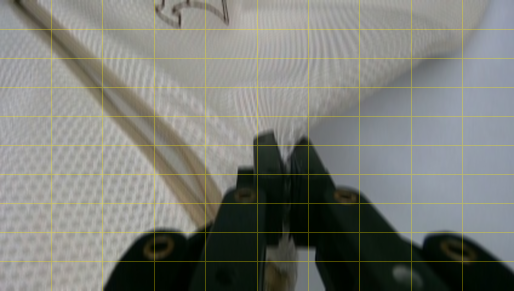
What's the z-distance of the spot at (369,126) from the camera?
About 19.5 centimeters.
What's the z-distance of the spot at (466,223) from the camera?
About 15.8 centimeters.
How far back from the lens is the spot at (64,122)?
About 14.7 centimeters.
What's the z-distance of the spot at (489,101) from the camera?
About 19.9 centimeters.
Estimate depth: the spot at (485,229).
About 15.6 centimeters.
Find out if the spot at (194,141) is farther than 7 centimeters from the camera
Yes.
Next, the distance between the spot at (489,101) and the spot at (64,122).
About 29.2 centimeters.
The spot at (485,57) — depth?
About 22.1 centimeters.
